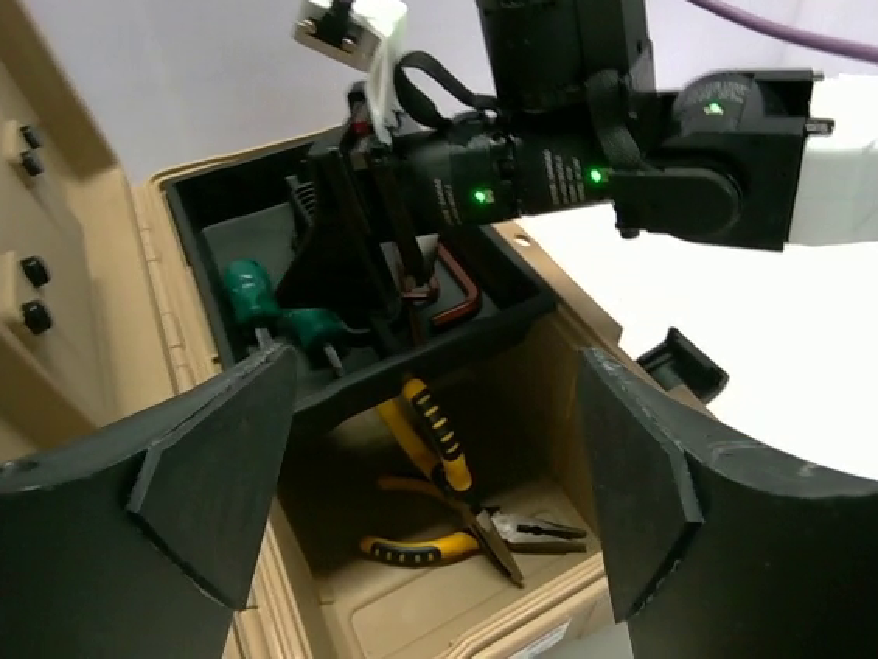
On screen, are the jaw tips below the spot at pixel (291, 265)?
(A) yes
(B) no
A
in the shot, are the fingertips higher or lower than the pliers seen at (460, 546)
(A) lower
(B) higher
B
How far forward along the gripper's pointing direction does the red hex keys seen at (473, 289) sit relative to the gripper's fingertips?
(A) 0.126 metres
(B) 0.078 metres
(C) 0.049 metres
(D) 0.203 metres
D
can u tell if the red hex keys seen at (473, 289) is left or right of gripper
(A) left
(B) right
B
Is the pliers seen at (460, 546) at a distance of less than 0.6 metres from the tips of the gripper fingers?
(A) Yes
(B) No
A
